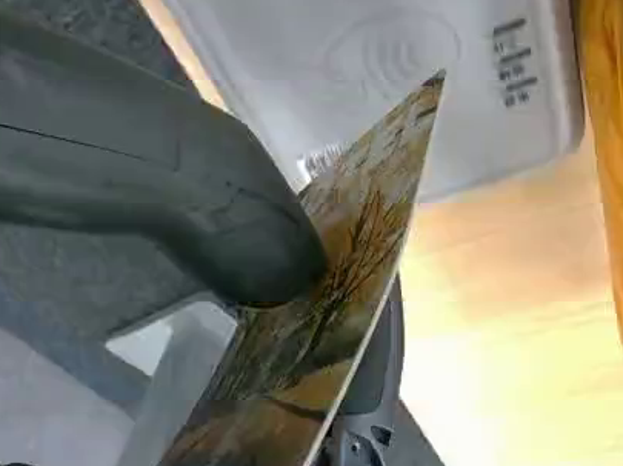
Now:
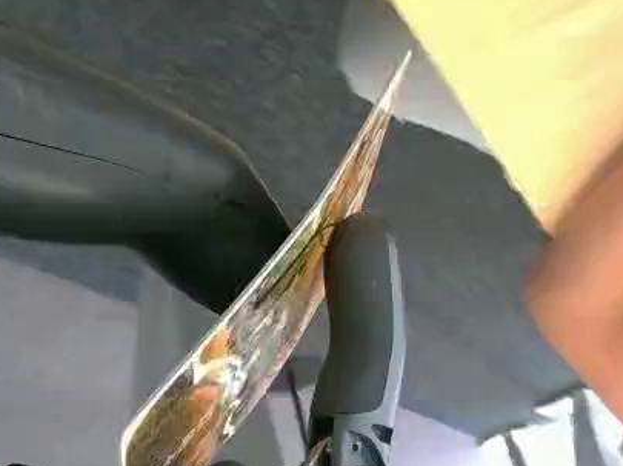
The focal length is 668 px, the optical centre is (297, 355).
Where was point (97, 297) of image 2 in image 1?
[96, 396]
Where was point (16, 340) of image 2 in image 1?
[5, 410]
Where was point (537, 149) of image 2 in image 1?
out of view
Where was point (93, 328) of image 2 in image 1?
[81, 420]
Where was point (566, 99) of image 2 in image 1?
out of view
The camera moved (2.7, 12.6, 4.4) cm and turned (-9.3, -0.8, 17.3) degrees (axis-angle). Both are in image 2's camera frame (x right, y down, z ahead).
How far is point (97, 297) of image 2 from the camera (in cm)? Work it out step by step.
In image 1: (96, 396)
Lens distortion: small
With the camera's turn undone = (96, 396) rotated by (9.3, 0.8, -17.3) degrees = (112, 345)
Parallax in y = 345 − 297 = 48 px
Pixels from centre = 345 − 355 = -10 px
Depth = (focal length × move down − pixels from centre × move ahead) / parallax = (668 × 12.6 − (-10) × 4.4) / 48 = (8416.8 − (-44)) / 48 = 8460.8 / 48 = 176.3 cm
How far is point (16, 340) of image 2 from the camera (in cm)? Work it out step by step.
In image 1: (5, 410)
Lens distortion: small
With the camera's turn undone = (5, 410) rotated by (9.3, 0.8, -17.3) degrees = (32, 385)
Parallax in y = 385 − 340 = 45 px
Pixels from centre = 385 − 355 = 30 px
Depth = (focal length × move down − pixels from centre × move ahead) / parallax = (668 × 12.6 − 30 × 4.4) / 45 = (8416.8 − 132) / 45 = 8284.8 / 45 = 184.1 cm
